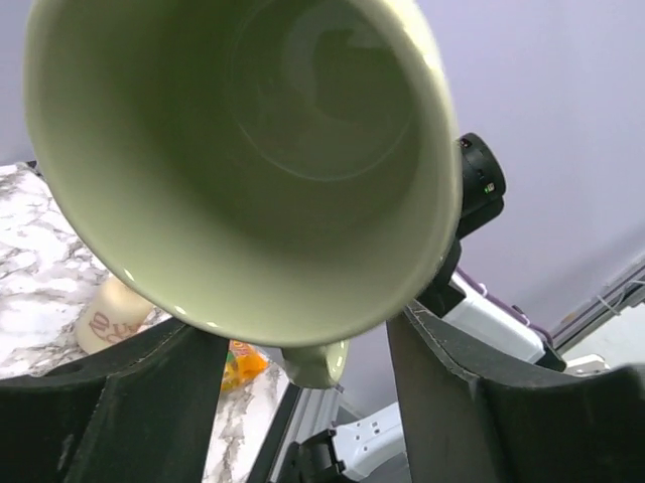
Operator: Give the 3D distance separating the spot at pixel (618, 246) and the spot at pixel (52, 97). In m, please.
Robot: 0.820 metres
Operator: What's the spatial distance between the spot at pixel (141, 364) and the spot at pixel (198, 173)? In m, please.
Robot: 0.064 metres
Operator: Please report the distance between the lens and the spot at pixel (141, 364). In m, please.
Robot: 0.079 metres
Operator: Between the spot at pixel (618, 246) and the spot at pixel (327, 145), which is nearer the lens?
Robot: the spot at pixel (327, 145)
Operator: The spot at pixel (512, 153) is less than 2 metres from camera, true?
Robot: yes
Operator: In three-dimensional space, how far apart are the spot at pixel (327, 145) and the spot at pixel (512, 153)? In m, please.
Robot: 0.621 metres
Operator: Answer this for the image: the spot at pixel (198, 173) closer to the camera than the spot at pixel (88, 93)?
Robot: no
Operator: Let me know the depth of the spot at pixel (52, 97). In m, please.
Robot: 0.077 metres
